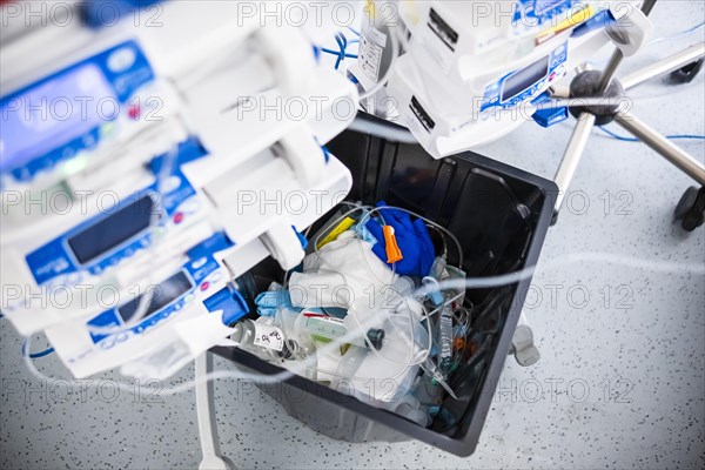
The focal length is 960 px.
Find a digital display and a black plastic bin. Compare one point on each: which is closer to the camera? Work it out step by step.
Digital display: at (112, 230), depth ≈ 102.9 cm
Black plastic bin: at (489, 247), depth ≈ 142.7 cm
Depths: 102.9 < 142.7
Closer: digital display
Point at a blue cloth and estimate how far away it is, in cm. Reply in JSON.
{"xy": [405, 242], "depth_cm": 142.3}
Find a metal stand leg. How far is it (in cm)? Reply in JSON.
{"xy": [572, 156], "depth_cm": 160.5}
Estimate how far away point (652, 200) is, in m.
1.70
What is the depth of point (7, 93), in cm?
91.9
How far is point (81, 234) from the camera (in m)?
1.02
